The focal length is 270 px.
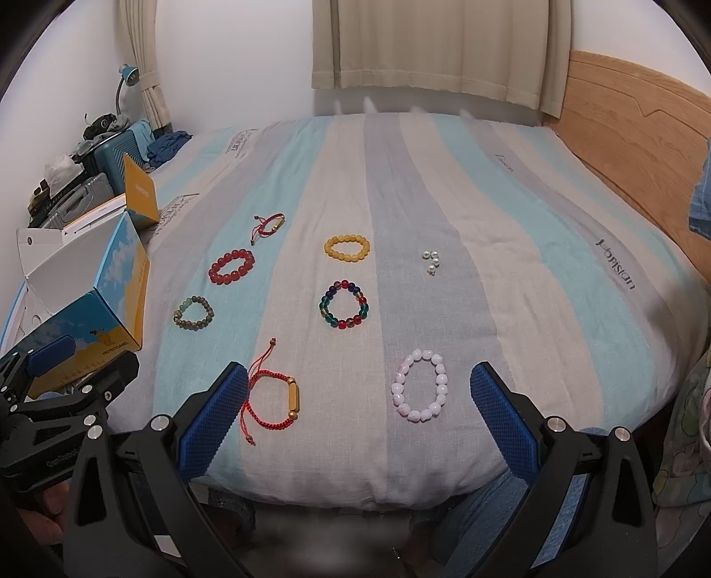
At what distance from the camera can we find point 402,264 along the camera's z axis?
15.50 inches

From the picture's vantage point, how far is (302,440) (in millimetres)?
231

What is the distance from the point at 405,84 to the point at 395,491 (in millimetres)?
1320

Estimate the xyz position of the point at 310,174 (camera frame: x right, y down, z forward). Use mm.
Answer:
(-137, -305, 671)

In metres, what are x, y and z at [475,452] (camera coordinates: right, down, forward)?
(0.112, 0.162, 0.222)

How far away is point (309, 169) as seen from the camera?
69.7 cm

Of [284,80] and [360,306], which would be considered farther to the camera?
[284,80]

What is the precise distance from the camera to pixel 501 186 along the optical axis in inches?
24.59

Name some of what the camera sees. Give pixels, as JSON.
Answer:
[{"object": "red bead bracelet", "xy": [231, 266]}, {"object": "small red cord bracelet", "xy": [269, 225]}, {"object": "pale pink bead bracelet", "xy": [420, 385]}, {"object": "green-brown bead bracelet", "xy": [193, 312]}, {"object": "multicolour bead bracelet", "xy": [345, 303]}, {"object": "lamp", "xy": [129, 75]}]

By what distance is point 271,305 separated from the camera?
1.129 ft

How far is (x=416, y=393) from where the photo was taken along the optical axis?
26.2 cm

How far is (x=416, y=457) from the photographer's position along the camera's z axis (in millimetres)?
224

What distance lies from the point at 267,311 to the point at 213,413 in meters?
0.273

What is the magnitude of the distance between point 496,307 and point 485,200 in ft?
1.090

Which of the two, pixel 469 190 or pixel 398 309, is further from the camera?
pixel 469 190

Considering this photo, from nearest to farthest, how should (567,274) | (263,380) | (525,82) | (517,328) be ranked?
(263,380) → (517,328) → (567,274) → (525,82)

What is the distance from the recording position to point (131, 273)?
320 millimetres

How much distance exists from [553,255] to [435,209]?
0.249m
